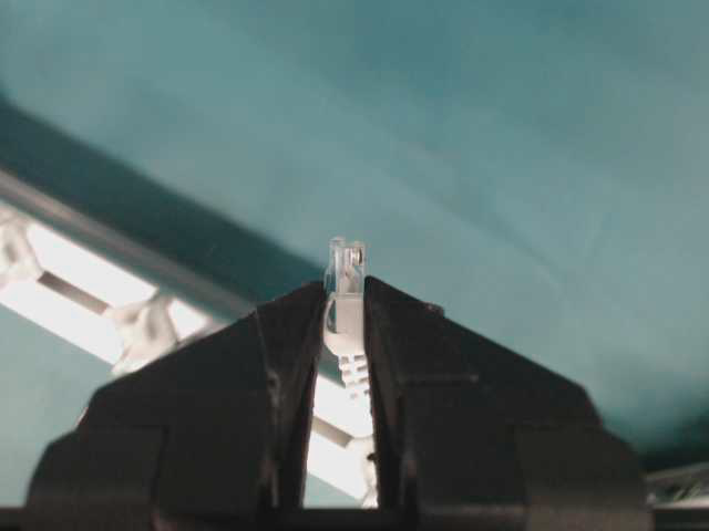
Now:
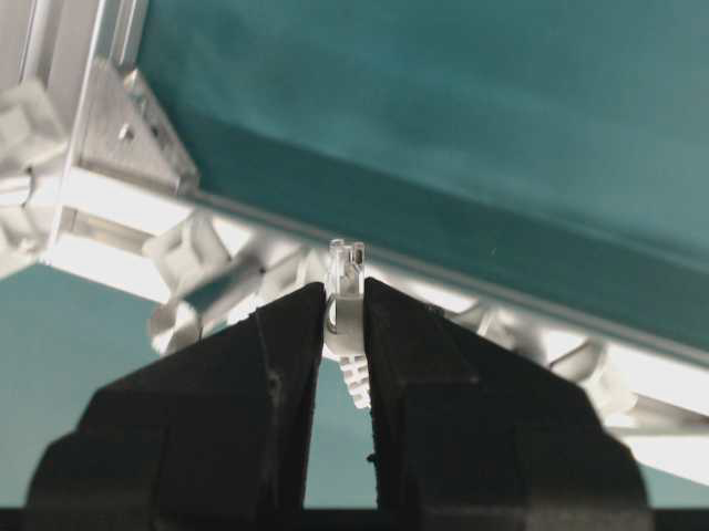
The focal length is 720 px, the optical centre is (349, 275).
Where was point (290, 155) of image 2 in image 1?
[51, 130]
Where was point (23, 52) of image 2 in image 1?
out of view
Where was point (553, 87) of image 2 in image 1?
[277, 113]
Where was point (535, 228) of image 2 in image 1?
[250, 237]
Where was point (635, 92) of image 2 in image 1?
[347, 130]
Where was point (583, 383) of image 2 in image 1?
hidden
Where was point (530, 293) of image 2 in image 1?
[238, 294]
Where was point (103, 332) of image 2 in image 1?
out of view
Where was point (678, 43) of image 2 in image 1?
[388, 93]
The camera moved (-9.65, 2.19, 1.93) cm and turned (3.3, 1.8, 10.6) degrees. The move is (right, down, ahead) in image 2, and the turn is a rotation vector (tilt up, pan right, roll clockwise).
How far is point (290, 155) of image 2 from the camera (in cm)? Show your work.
Match in image 1: (51, 130)
Lens distortion: small
Corrected for the turn = (51, 130) rotated by (-3.3, -1.8, -10.6) degrees = (9, 230)
Shift in x = 9 − 290 = -281 px
Pixels from centre = 9 − 349 = -340 px
Depth = (focal length × move right − pixels from centre × move ahead) / shift = (720 × (-9.65) − (-340) × 1.93) / (-281) = (-6948 − (-656.2)) / (-281) = -6291.8 / (-281) = 22.4 cm
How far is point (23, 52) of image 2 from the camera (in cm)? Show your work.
Match in image 1: out of view, so can't triangulate
Depth ≈ 19.7 cm
